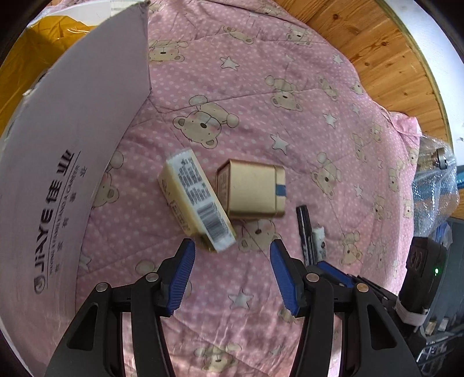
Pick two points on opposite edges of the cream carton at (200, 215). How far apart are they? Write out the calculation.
Real size ≈ 7.3 cm
Endpoints: (170, 157), (219, 251)
Size in the image = √((219 − 170)² + (251 − 157)²) = 106 px
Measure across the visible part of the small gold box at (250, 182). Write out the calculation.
Real size ≈ 4.7 cm
Endpoints: (247, 220), (253, 162)
Size in the image = √((253 − 247)² + (220 − 162)²) = 58 px
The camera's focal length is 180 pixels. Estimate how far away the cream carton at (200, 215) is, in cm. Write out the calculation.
Depth = focal length × real size ÷ size in the image = 180 × 7.3 ÷ 106 = 12.4 cm
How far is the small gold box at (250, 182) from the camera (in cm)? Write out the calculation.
Depth = focal length × real size ÷ size in the image = 180 × 4.7 ÷ 58 = 14.6 cm
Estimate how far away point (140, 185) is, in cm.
15.3
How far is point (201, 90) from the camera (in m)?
0.179
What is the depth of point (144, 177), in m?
0.155
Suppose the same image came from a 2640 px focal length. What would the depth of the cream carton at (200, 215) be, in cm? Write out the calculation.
Depth = focal length × real size ÷ size in the image = 2640 × 7.3 ÷ 106 = 181.8 cm
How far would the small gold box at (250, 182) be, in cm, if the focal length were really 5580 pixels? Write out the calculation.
Depth = focal length × real size ÷ size in the image = 5580 × 4.7 ÷ 58 = 452.2 cm
